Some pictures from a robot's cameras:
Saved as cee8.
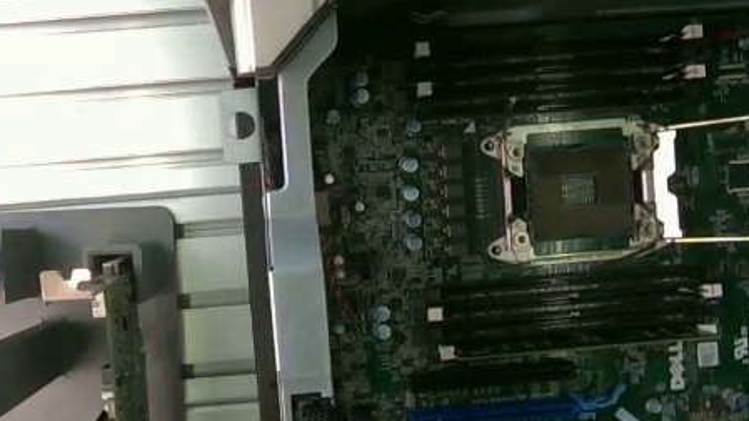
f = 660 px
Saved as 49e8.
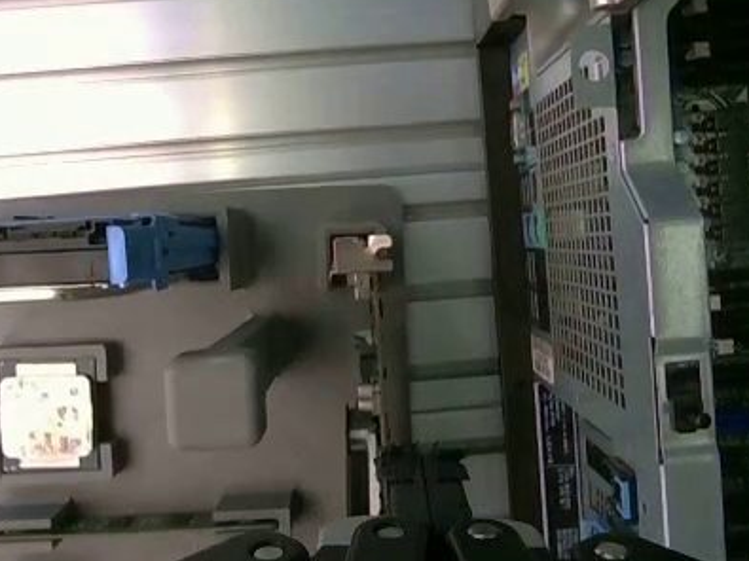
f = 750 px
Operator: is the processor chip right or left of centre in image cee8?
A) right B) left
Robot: A
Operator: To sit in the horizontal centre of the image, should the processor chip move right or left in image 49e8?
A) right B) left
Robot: A
